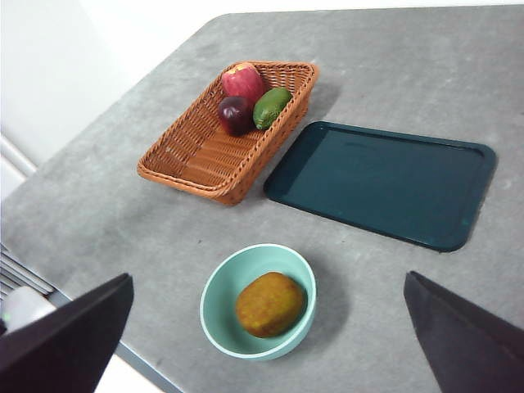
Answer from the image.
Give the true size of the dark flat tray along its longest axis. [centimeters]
27.3cm

